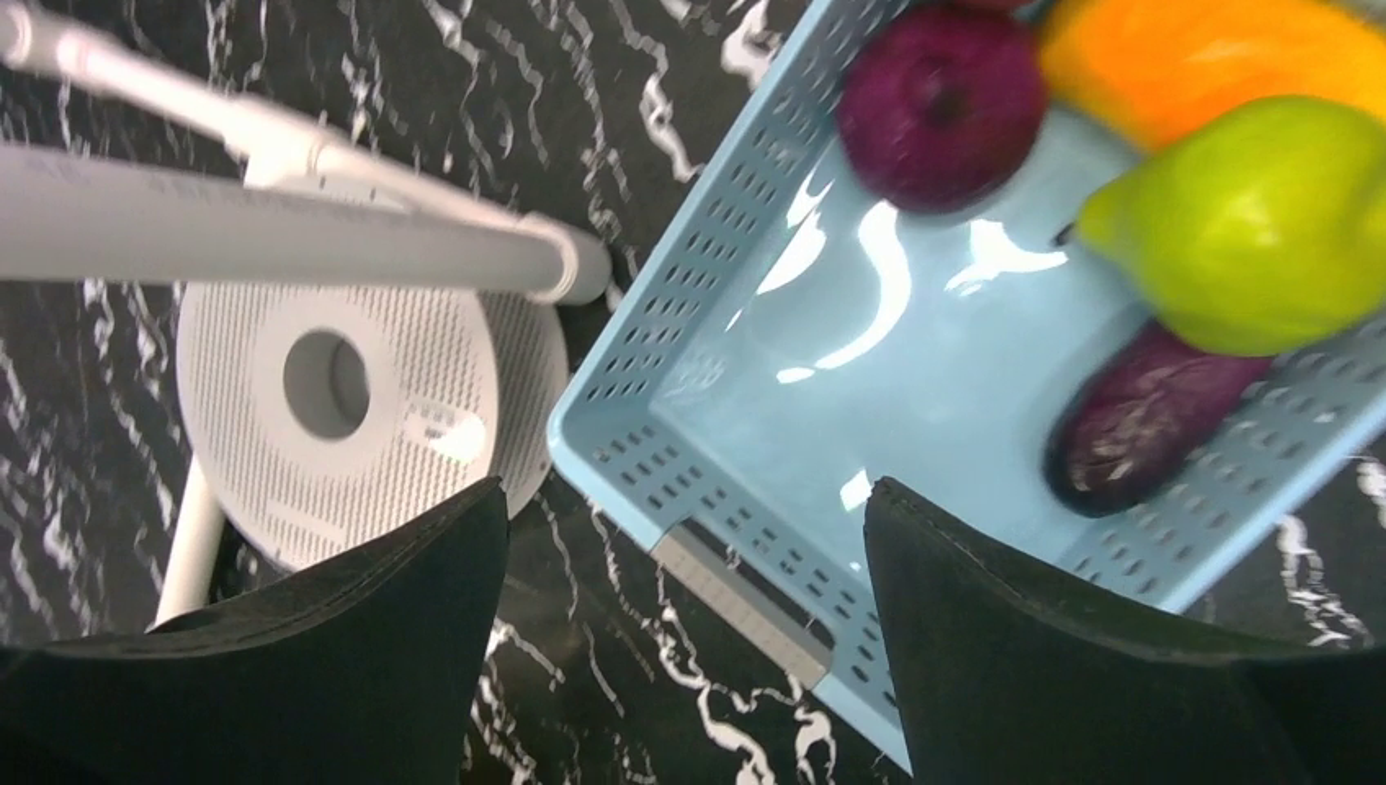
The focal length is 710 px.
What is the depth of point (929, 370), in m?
0.313
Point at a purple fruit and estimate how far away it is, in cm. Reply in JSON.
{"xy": [943, 100], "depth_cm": 24.4}
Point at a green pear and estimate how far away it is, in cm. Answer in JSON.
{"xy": [1251, 219], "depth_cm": 19.2}
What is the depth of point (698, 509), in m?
0.303
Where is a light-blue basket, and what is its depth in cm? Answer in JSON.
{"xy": [719, 442], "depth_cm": 34.8}
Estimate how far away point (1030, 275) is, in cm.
29.5
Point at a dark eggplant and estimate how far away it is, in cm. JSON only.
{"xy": [1143, 417], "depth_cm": 25.5}
